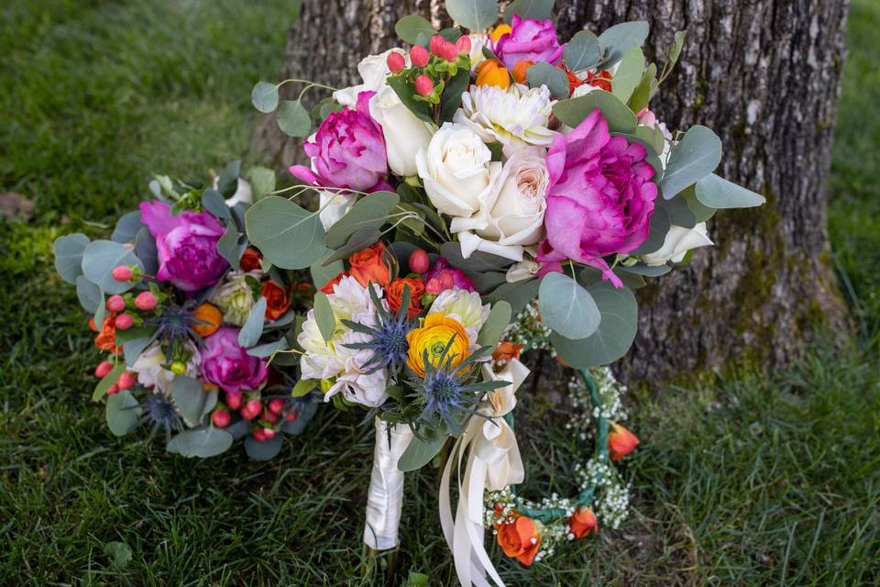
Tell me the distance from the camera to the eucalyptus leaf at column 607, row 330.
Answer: 91.0 cm
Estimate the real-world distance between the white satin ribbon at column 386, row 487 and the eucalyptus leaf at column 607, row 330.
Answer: 24.0 cm
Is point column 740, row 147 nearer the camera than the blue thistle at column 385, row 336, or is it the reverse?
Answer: The blue thistle at column 385, row 336
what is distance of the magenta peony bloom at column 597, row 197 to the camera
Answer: 80.6 cm
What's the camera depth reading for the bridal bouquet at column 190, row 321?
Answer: 101.3 cm
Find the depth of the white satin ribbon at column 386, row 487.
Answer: 99.3 cm
